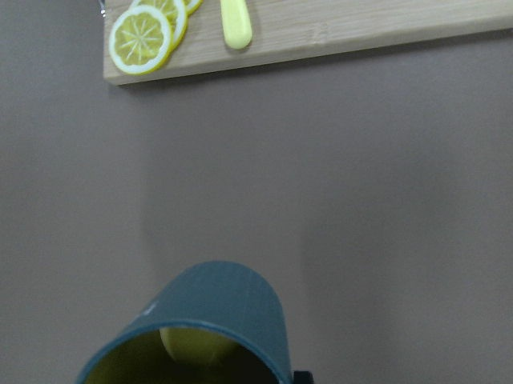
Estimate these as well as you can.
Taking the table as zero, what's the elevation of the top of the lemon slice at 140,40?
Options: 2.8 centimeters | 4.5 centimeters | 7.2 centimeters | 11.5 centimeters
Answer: 2.8 centimeters
